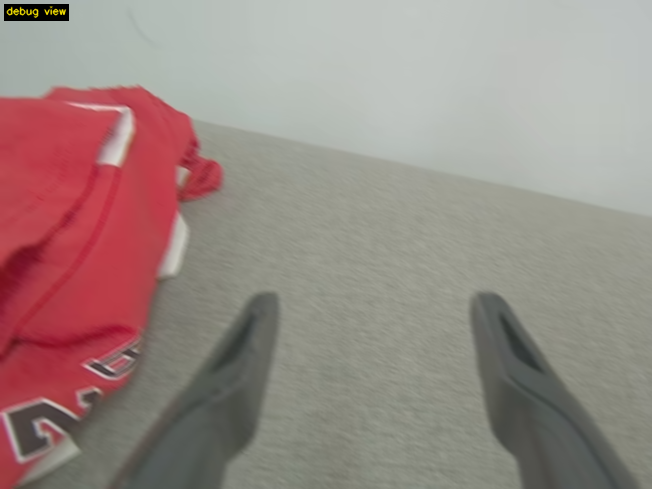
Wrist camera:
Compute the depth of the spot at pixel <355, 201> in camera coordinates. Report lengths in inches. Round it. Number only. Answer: 14
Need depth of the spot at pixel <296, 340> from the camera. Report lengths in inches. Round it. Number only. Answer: 9
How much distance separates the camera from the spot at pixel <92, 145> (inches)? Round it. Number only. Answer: 9
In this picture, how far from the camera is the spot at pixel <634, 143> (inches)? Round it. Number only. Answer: 22
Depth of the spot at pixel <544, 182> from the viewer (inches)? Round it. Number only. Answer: 23
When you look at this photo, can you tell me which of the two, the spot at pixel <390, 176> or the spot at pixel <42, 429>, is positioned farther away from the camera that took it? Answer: spot at pixel <390, 176>
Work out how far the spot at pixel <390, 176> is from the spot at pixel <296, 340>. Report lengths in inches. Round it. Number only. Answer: 8
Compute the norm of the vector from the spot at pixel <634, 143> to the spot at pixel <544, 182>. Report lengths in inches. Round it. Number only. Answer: 4
